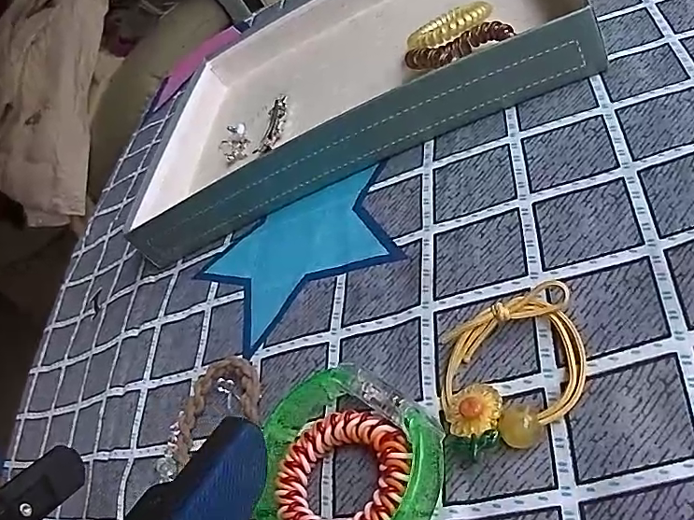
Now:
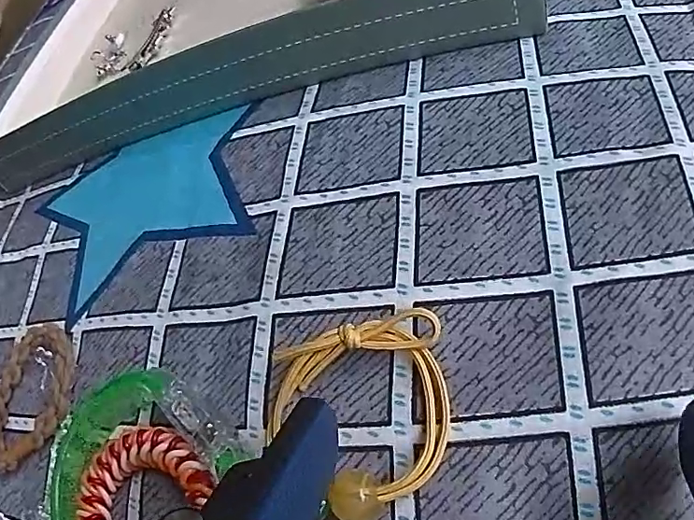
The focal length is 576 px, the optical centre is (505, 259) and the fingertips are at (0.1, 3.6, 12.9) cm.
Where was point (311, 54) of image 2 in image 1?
[422, 117]
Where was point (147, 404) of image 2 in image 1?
[332, 399]
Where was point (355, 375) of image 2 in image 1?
[508, 342]
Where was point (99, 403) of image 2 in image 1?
[290, 405]
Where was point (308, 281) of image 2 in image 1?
[458, 283]
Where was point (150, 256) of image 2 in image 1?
[316, 291]
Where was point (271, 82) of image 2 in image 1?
[393, 143]
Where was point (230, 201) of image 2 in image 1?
[379, 238]
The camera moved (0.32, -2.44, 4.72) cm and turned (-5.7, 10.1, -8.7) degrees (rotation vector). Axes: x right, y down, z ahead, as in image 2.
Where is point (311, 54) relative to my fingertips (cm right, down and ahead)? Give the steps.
Same point in image 1: (422, 117)
Lens distortion: too large to triangulate
Depth ≈ 20.0 cm
Right of the camera ≈ -7.4 cm
Down from the camera ≈ -7.8 cm
From the fingertips = (right, down, depth) − fingertips = (-7.4, -7.8, 20.0) − (0.1, 3.6, 12.9) = (-7.5, -11.4, 7.1) cm
Would the fingertips close on that exact spot? no
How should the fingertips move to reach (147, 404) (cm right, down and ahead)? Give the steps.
Same point in image 1: (332, 399)
Lens distortion: too large to triangulate
Depth ≈ 14.0 cm
Right of the camera ≈ -10.4 cm
Down from the camera ≈ 4.2 cm
From the fingertips = (right, down, depth) − fingertips = (-10.4, 4.2, 14.0) − (0.1, 3.6, 12.9) = (-10.5, 0.6, 1.1) cm
Would the fingertips close on that exact spot? no
